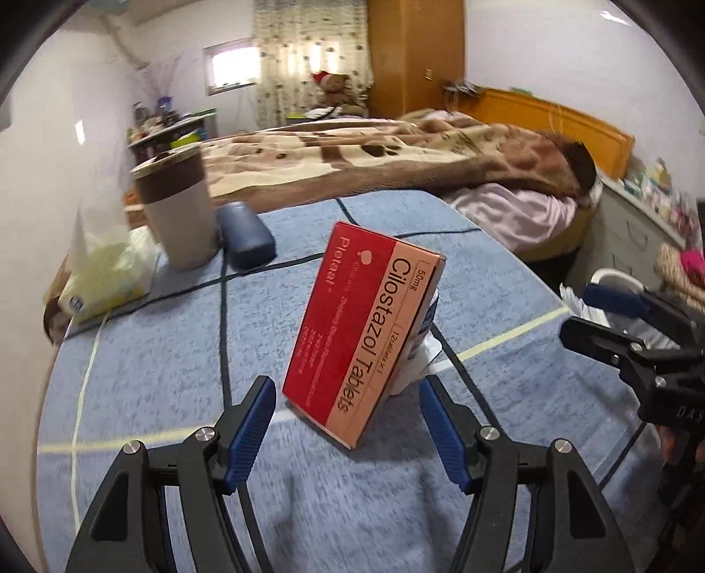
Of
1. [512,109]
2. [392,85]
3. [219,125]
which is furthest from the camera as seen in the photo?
[219,125]

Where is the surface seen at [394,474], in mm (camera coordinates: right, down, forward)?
(25, 94, 132)

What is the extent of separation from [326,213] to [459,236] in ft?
0.57

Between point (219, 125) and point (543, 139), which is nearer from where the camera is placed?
point (543, 139)

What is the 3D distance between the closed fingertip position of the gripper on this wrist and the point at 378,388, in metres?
0.01

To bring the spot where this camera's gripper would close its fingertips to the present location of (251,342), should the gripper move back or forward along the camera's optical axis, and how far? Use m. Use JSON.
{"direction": "forward", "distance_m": 0.070}

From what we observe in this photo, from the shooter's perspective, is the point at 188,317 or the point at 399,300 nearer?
the point at 399,300

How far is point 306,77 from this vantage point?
1752 millimetres

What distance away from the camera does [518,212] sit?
550 mm

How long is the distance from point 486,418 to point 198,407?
0.20m

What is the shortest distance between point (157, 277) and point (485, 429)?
343 millimetres

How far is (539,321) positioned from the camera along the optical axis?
0.677 ft

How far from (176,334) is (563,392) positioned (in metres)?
0.33

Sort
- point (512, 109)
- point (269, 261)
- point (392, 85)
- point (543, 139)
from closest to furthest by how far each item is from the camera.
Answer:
point (269, 261) < point (543, 139) < point (512, 109) < point (392, 85)

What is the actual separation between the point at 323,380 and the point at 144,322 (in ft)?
0.67

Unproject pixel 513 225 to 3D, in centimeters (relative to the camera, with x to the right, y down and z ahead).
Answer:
(40.0, -20.5, 55.6)

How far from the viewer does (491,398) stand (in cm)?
16.2

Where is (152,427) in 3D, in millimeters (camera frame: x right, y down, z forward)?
(-142, 86, 143)

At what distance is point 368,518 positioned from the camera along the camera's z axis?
0.11m

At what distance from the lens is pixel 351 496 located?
0.12m

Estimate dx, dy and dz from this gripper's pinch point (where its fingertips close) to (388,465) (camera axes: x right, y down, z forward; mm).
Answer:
(22, 55, 6)

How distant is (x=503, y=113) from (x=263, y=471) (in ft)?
6.48

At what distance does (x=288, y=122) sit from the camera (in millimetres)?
1876

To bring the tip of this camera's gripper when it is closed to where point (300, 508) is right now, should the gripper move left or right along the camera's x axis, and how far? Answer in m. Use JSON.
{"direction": "left", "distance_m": 0.027}

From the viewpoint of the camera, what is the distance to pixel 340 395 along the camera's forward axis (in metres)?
0.14

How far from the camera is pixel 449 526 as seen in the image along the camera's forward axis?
4.19 inches

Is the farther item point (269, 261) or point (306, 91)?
point (306, 91)
